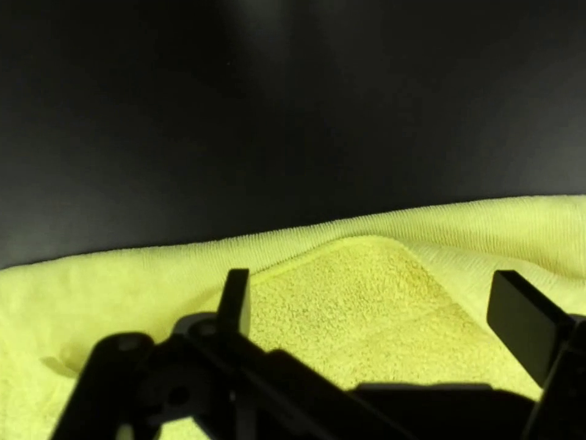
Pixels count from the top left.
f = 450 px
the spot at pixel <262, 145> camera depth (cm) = 26.0
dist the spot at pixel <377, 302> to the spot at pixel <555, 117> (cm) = 14.2
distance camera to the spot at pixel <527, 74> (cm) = 24.9
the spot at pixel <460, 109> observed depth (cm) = 25.2
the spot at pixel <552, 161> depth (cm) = 25.1
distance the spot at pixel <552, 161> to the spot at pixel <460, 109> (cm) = 5.8
